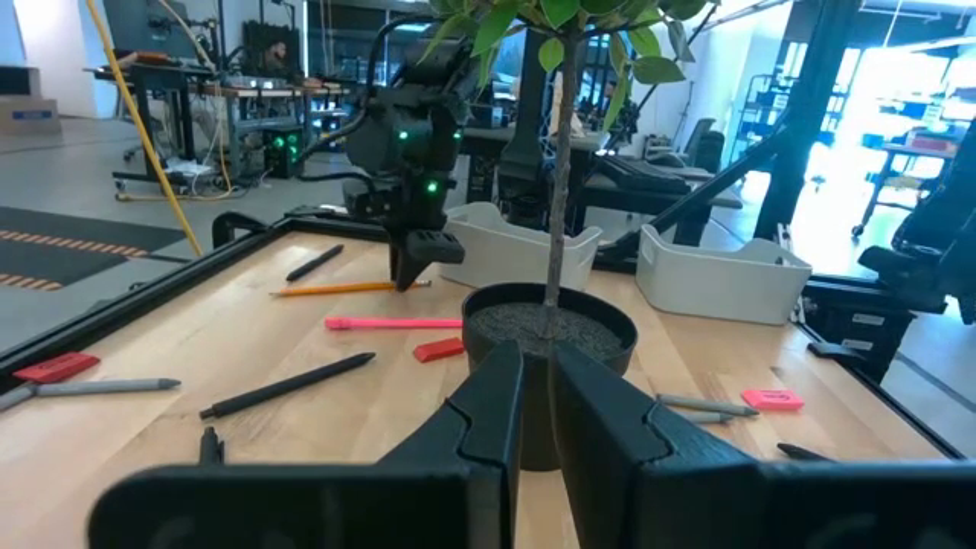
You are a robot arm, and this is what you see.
How much space is there between your fingertips and the plant pot at pixel (x=545, y=330)? Give it in centimetres. Roughly is fine.
=> approximately 24 cm
